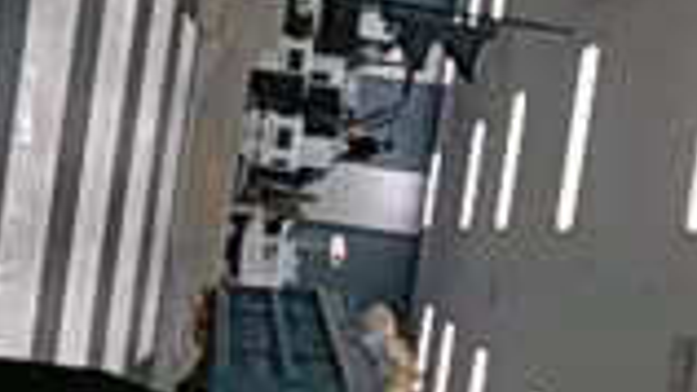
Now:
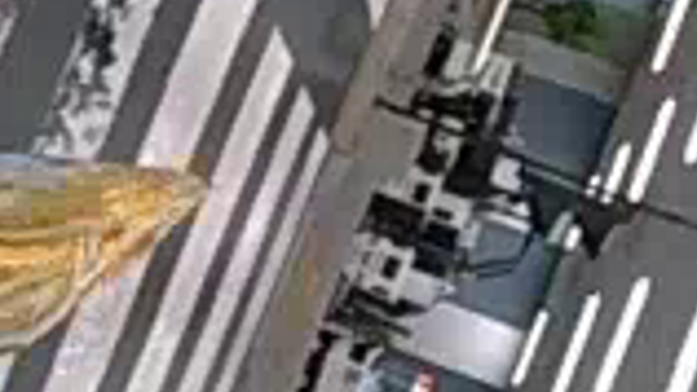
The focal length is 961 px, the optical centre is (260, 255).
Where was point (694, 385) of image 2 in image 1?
[583, 178]
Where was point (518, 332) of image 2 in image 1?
[417, 176]
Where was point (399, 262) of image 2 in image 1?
[290, 131]
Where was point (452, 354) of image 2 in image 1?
[361, 212]
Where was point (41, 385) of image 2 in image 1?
out of view
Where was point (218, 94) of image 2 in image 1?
out of view
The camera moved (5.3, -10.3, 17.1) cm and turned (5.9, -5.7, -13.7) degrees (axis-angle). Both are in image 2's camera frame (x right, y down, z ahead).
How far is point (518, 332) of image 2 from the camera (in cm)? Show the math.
In image 1: (417, 176)
Lens distortion: small
Corrected for the turn = (417, 176) rotated by (-5.9, 5.7, 13.7) degrees = (519, 325)
Disparity in y = 325 − 332 = -7 px, too small to triangulate
Depth ≈ 1389.1 cm
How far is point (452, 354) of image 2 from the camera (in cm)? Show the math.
In image 1: (361, 212)
Lens distortion: small
Corrected for the turn = (361, 212) rotated by (-5.9, 5.7, 13.7) degrees = (454, 347)
Disparity in y = 347 − 354 = -7 px, too small to triangulate
Depth ≈ 1413.2 cm
